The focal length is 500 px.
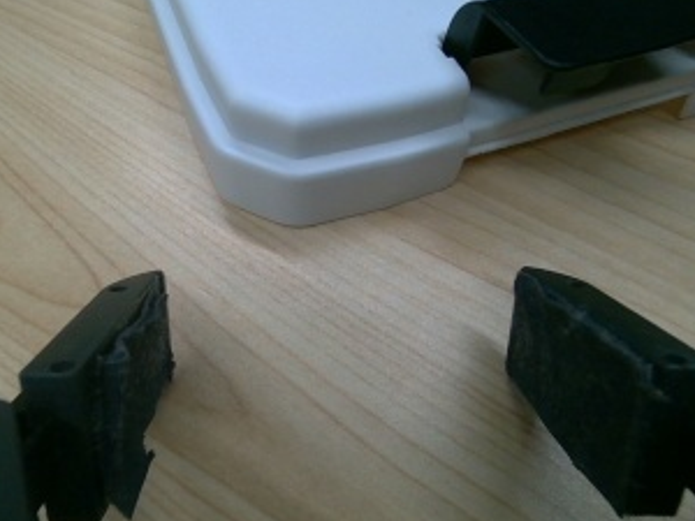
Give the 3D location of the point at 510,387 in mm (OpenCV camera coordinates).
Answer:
(32, 26, 104)

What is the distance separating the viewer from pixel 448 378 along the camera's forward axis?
10.4 centimetres

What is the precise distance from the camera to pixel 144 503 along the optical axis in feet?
0.281

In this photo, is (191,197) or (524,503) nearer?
(524,503)

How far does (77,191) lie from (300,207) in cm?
5.6

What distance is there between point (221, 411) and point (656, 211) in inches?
4.49

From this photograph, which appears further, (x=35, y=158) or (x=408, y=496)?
(x=35, y=158)

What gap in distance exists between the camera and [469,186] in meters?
0.130

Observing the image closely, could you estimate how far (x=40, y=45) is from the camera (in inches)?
5.66

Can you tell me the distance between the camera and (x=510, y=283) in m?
0.117

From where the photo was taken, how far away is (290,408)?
97 millimetres

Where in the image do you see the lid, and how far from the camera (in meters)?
(330, 116), 0.103 meters

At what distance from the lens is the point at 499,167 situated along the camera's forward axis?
13.4cm

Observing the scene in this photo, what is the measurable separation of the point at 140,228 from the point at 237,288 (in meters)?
0.029

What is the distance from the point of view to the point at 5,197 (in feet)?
0.378

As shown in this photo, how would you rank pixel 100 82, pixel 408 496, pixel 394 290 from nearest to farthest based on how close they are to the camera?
pixel 408 496 → pixel 394 290 → pixel 100 82

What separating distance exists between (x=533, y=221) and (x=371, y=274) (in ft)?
0.141

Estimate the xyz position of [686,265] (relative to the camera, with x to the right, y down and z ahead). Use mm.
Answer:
(78, 1, 124)
